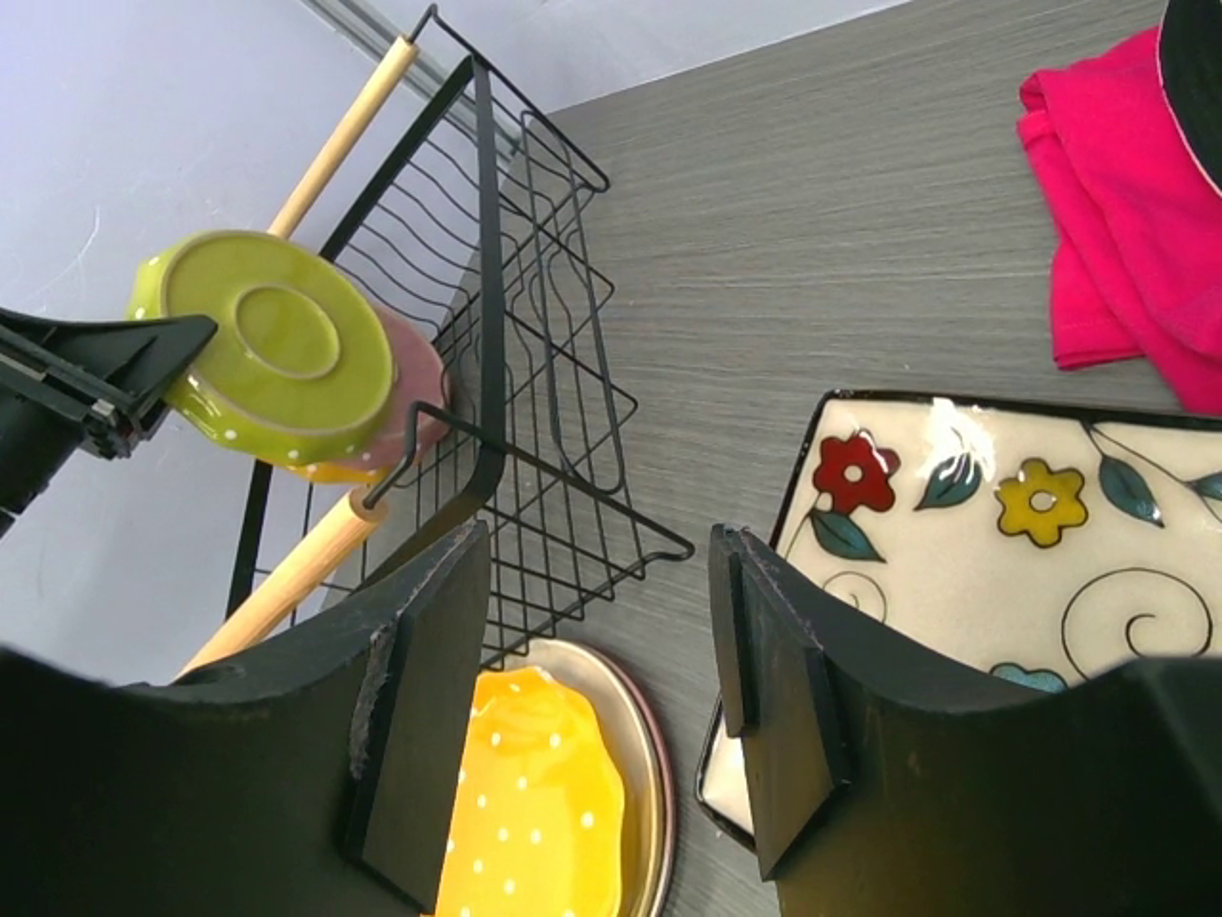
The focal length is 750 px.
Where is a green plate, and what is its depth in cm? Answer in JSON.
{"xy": [291, 381], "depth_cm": 51.4}
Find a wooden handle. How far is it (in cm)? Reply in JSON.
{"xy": [401, 56], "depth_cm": 57.7}
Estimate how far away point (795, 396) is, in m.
0.44
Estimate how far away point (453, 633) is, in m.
0.12
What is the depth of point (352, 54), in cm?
74.2
